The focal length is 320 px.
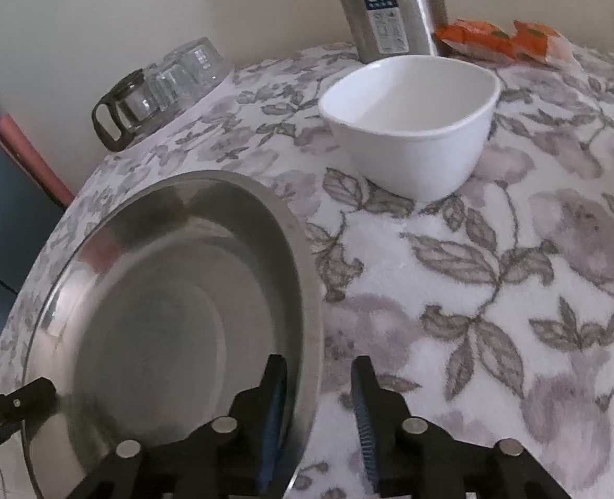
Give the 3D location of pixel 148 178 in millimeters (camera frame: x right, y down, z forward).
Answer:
(-206, -96, 378)

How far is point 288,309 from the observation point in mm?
151

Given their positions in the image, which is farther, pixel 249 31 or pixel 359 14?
pixel 249 31

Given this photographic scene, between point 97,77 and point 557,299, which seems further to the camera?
point 97,77

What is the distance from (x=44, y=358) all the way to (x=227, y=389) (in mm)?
164

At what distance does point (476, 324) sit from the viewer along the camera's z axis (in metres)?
0.141

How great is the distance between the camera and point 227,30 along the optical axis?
510 mm

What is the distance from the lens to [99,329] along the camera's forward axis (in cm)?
19.9

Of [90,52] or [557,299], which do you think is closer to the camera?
[557,299]

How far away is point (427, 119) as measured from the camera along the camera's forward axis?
0.771 feet

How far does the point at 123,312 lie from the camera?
0.199 metres

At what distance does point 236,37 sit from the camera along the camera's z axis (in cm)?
52.1

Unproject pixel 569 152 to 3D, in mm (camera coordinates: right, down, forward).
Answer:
(200, -81, 178)

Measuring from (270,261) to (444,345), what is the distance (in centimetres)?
9.8

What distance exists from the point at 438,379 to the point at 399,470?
0.086 metres

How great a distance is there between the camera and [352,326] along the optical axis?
165mm

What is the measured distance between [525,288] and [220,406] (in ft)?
0.555
